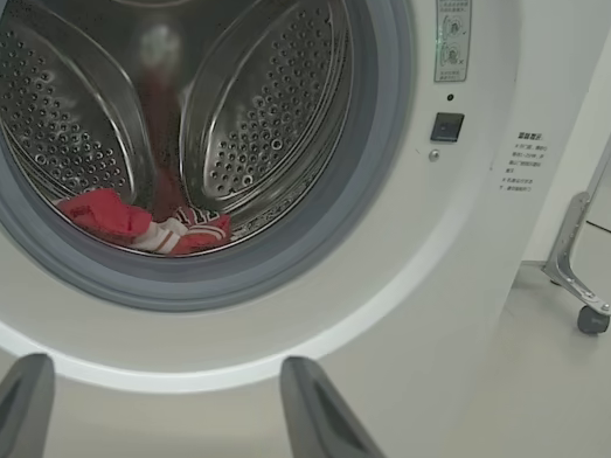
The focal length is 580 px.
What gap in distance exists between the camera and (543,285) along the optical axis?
1273mm

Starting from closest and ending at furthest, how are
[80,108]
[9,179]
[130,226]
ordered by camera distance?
[9,179]
[130,226]
[80,108]

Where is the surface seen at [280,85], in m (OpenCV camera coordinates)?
(-0.029, -0.157, 0.658)

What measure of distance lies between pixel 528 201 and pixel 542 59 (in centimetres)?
10.1

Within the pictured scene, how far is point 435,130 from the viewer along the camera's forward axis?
43.4cm

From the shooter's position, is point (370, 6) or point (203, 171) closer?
point (370, 6)

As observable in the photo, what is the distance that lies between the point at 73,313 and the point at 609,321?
0.991 meters

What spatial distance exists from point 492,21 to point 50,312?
0.367 meters

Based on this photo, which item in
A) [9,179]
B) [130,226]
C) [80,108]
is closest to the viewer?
[9,179]

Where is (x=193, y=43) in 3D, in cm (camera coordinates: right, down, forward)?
(-12.7, -21.1, 66.1)

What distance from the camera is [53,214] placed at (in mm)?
415

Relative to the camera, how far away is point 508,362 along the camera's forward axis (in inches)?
38.71

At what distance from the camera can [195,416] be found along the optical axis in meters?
0.470

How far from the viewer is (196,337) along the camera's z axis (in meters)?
0.458

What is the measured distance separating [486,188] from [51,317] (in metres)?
0.335

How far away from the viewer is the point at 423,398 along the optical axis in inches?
20.70

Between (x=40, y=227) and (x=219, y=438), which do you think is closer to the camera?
(x=40, y=227)

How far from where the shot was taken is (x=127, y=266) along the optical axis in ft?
1.422

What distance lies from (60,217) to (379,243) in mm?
250

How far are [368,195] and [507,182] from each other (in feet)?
0.316

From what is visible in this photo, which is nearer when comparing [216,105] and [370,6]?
[370,6]

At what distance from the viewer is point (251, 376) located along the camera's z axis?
472mm

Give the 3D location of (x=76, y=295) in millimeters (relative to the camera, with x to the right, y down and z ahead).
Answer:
(-174, 51, 416)
